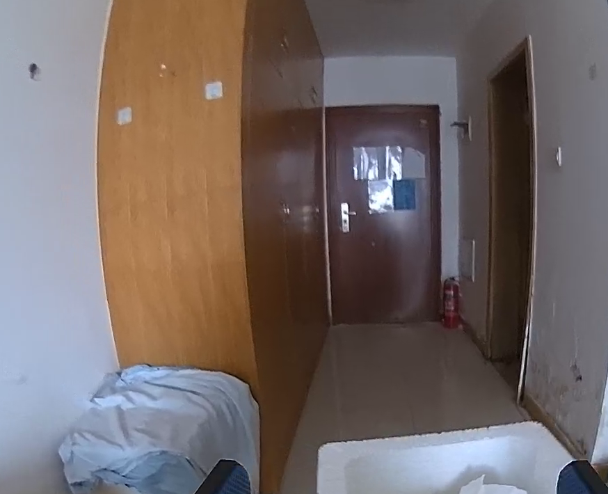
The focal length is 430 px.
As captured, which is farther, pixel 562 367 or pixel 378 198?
pixel 378 198

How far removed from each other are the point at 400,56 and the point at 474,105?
104.3 centimetres

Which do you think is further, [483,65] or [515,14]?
[483,65]

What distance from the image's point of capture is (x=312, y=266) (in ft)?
9.701

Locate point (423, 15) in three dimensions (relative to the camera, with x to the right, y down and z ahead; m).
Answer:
(0.753, -1.774, 2.789)

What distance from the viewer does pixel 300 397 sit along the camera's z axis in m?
2.229

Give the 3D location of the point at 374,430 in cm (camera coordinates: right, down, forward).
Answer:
(33.3, 90.2, 195.6)

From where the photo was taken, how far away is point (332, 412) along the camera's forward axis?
2204mm

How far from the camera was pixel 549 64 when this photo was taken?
165.5cm

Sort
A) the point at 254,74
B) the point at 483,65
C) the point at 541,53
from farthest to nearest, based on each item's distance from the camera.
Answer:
the point at 483,65, the point at 541,53, the point at 254,74

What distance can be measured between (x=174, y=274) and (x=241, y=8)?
3.206ft

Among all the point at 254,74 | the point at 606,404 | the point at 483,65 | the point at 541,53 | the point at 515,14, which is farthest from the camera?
the point at 483,65

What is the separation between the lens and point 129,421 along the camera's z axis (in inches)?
46.46

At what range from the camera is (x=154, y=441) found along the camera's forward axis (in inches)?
41.48

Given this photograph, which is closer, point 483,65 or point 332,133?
point 483,65

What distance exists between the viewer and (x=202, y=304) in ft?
4.874

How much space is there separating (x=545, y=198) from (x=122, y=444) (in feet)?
6.520

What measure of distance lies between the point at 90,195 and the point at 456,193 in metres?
3.113

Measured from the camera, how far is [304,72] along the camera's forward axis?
2729mm

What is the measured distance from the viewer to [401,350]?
3096mm

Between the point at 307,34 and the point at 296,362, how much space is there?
218.0cm

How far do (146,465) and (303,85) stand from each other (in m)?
2.359

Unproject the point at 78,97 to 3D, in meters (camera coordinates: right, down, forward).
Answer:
(-0.840, -0.582, 1.355)
